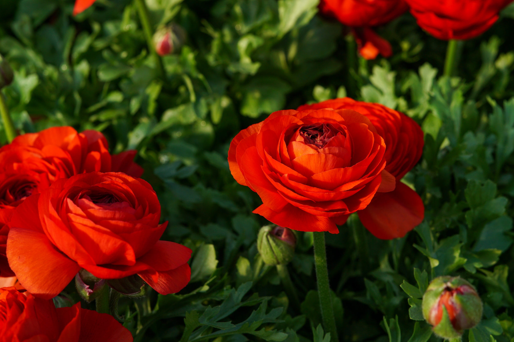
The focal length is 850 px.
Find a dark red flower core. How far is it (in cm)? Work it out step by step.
Position in the image: (318, 134)
Edges: (300, 134), (340, 132)
Span in pixels = √((340 − 300)² + (134 − 132)²) = 40 px
Actual span ≈ 1.7 cm
Depth = focal length × actual span ÷ span in pixels = 850 × 1.7 ÷ 40 = 36.1 cm
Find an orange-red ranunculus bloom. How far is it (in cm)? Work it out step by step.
Position in the image: (93, 235)
Edges: (10, 232), (189, 249)
Span in pixels = √((189 − 10)² + (249 − 232)²) = 180 px
Actual span ≈ 7.2 cm
Depth = focal length × actual span ÷ span in pixels = 850 × 7.2 ÷ 180 = 34.0 cm
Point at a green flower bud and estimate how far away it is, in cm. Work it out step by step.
Position in the image: (451, 306)
Edges: (440, 276), (462, 335)
Span in pixels = √((462 − 440)² + (335 − 276)²) = 63 px
Actual span ≈ 2.4 cm
Depth = focal length × actual span ÷ span in pixels = 850 × 2.4 ÷ 63 = 32.4 cm
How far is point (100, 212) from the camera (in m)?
0.33
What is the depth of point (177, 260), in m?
0.35
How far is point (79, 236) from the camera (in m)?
0.33
